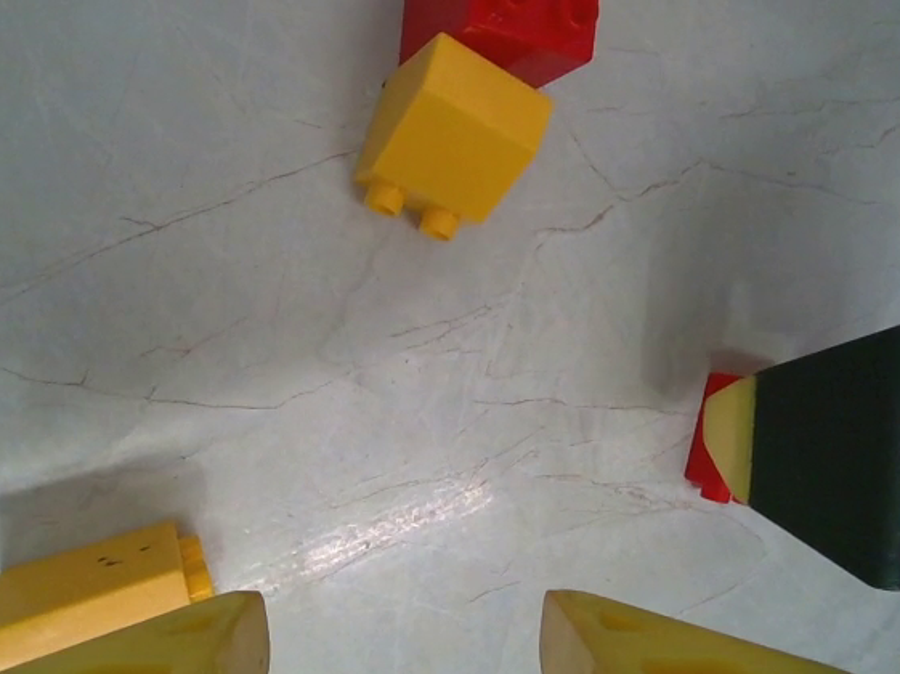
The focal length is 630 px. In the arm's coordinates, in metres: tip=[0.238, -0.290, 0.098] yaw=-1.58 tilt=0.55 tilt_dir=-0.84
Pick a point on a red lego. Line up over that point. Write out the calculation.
Red lego: at (512, 32)
Going straight down, the gripper lands at: (276, 498)
Offset right in the image ≈ 0.042 m
Offset up in the image ≈ 0.104 m
Image right, in the arm's axes = (cos(yaw), sin(yaw)) = (cos(-1.58), sin(-1.58)) = (-0.009, -1.000)
Image up, in the arm's axes = (-sin(yaw), cos(yaw)) = (1.000, -0.009)
Move = offset right × image right + offset up × image up = 0.042 × (-0.009, -1.000) + 0.104 × (1.000, -0.009) = (0.104, -0.043) m
New position = tip + move = (0.238, -0.290) + (0.104, -0.043) = (0.342, -0.333) m
Length of the move = √(0.104² + (-0.043)²) = 0.113 m
Lined up before the move (within 0.02 m)? 0.113 ≥ 0.02, so no
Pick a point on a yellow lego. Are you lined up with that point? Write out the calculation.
Yellow lego: at (451, 132)
Going straight down, the gripper lands at: (276, 498)
Offset right in the image ≈ 0.034 m
Offset up in the image ≈ 0.086 m
Image right, in the arm's axes = (cos(yaw), sin(yaw)) = (cos(-1.58), sin(-1.58)) = (-0.009, -1.000)
Image up, in the arm's axes = (-sin(yaw), cos(yaw)) = (1.000, -0.009)
Move = offset right × image right + offset up × image up = 0.034 × (-0.009, -1.000) + 0.086 × (1.000, -0.009) = (0.086, -0.035) m
New position = tip + move = (0.238, -0.290) + (0.086, -0.035) = (0.324, -0.325) m
Length of the move = √(0.086² + (-0.035)²) = 0.093 m
Lined up (within 0.02 m)? 0.093 ≥ 0.02, so no
